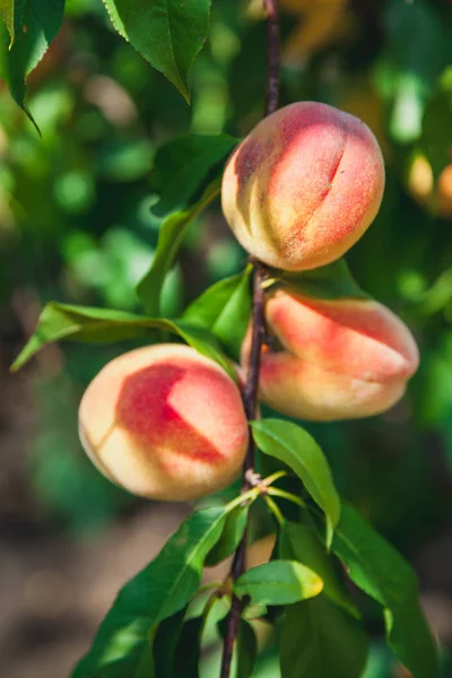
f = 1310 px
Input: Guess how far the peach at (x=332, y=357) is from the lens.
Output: 19.7 in
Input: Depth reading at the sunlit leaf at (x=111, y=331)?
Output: 21.0 in
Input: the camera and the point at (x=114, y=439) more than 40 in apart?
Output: no
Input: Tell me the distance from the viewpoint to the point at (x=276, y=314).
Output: 20.3 in
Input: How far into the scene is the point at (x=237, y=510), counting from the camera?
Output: 19.6 in
